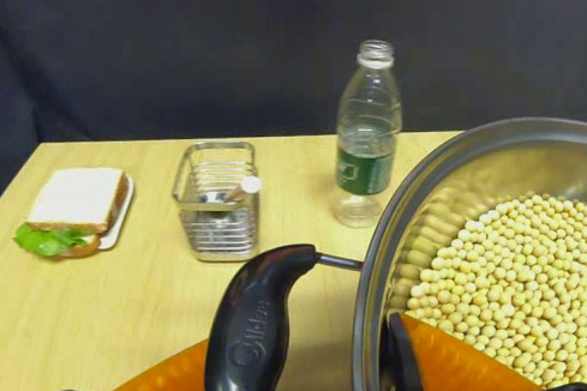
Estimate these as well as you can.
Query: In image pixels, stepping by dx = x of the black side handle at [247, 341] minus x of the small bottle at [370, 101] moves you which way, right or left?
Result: left
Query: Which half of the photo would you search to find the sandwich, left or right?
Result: left
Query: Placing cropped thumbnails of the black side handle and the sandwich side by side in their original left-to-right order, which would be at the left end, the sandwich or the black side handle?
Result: the sandwich
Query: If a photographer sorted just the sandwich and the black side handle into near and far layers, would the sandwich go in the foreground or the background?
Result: the background
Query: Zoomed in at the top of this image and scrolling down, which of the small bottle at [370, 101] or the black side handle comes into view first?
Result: the small bottle
